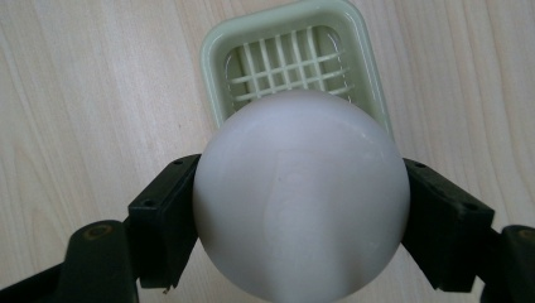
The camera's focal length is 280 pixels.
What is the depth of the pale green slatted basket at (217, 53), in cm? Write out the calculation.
Physical size ≈ 8.4 cm
Edge pixels: (202, 67), (376, 67)
Apparent size = 376 - 202 = 174 px
Distance = focal length * physical size / apparent size = 280 * 8.4 / 174 = 13.5 cm
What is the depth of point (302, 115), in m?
0.070
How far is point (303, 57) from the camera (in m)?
0.148
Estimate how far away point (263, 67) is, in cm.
14.7
